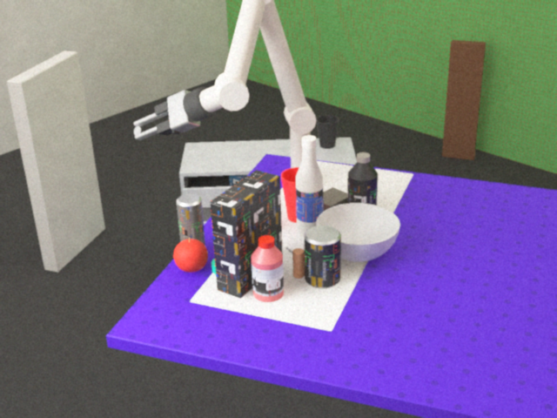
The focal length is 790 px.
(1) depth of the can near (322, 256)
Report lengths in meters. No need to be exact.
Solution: 1.6 meters.
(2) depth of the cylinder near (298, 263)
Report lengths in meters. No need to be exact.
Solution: 1.6 meters.
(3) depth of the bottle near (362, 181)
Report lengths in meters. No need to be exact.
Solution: 1.8 meters.
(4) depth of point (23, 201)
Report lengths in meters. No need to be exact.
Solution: 3.9 meters.
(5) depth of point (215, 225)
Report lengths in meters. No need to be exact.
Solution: 1.5 meters.
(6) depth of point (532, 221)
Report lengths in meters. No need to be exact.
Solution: 1.8 meters.
